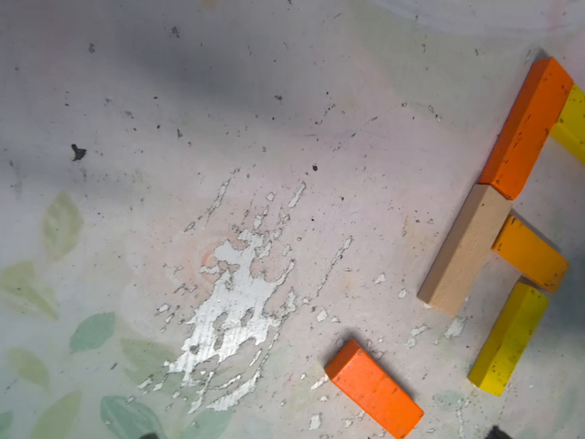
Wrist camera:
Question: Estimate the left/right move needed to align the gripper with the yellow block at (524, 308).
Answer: Probably 16.6 centimeters to the right.

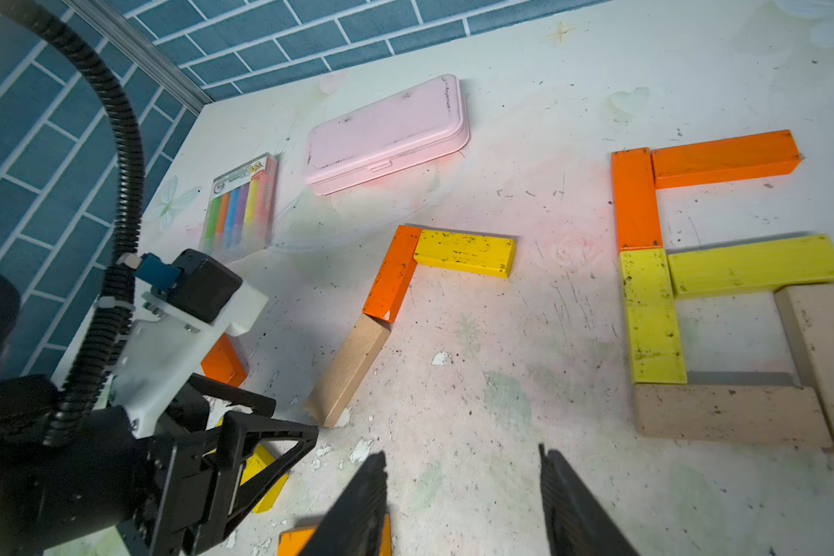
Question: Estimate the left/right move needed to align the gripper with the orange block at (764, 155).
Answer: Probably 22.5 centimeters to the right.

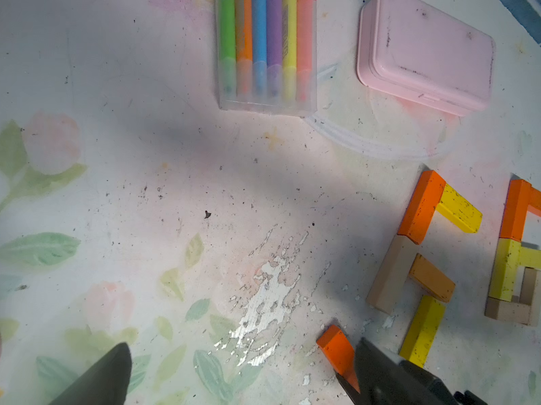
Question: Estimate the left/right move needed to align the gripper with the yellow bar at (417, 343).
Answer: Probably 22.6 centimeters to the right.

